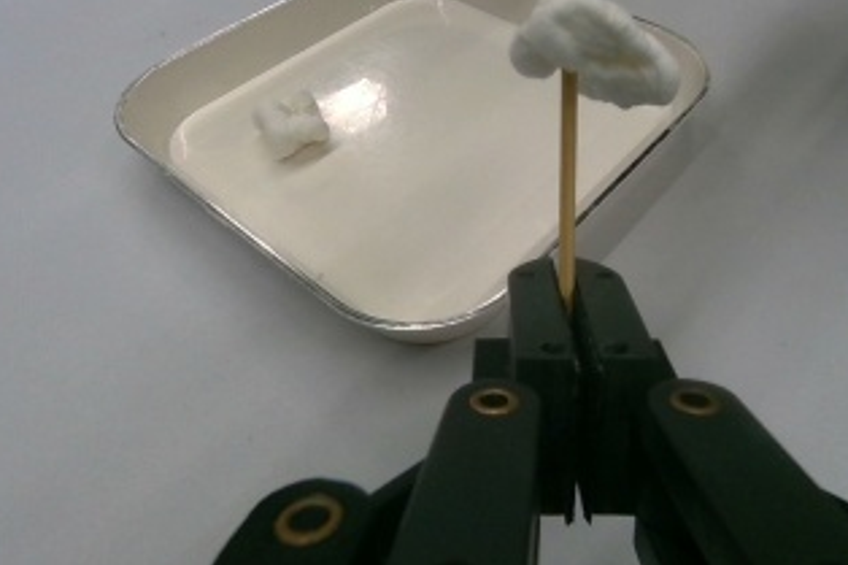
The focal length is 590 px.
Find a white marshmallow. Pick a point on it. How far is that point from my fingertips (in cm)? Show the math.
Where the fingertips would meet: pixel (550, 312), depth ≈ 11.4 cm
White marshmallow: pixel (287, 117), depth ≈ 18.2 cm
Forward = object depth − fingertip depth = 18.2 − 11.4 = 6.8 cm
Right of the fingertips ≈ -7.6 cm
Down from the fingertips ≈ -5.6 cm
Distance = √(forward² + right² + down²) = √(6.8² + (-7.6)² + (-5.6)²) = 11.6 cm
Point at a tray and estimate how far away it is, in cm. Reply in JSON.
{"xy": [401, 212], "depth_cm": 17.5}
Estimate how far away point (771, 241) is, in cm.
17.0
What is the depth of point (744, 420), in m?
0.066
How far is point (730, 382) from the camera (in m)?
0.143
